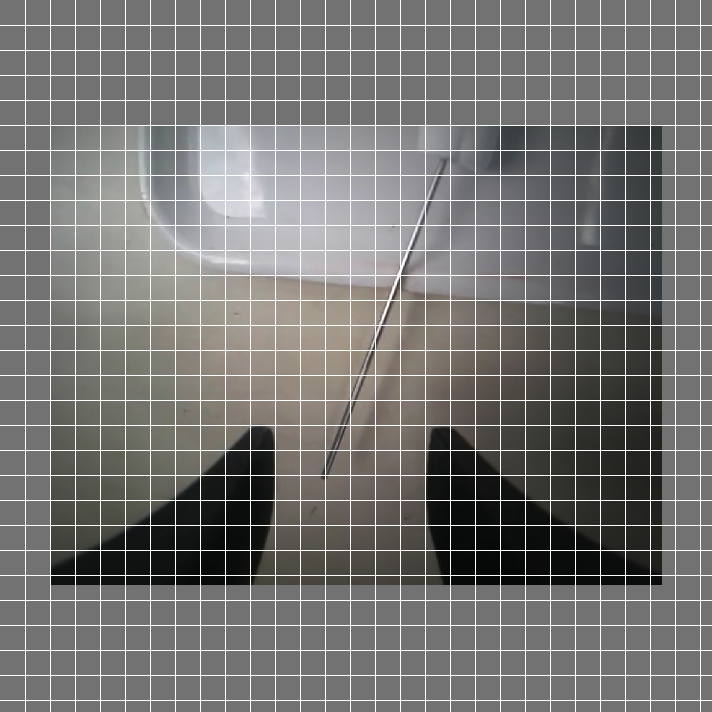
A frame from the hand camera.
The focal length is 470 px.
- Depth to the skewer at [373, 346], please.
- The depth is 7 inches.
